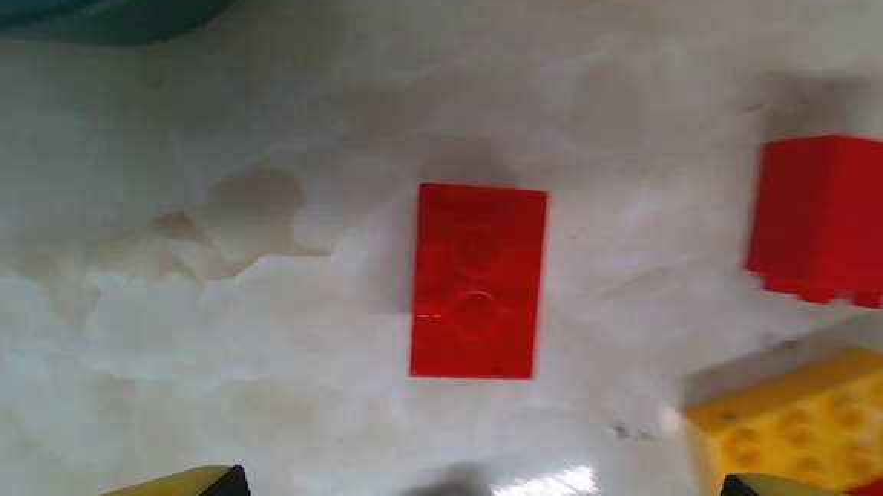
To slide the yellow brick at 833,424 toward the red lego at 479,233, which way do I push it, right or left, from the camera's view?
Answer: left
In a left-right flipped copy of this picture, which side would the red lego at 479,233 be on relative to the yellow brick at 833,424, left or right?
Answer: right
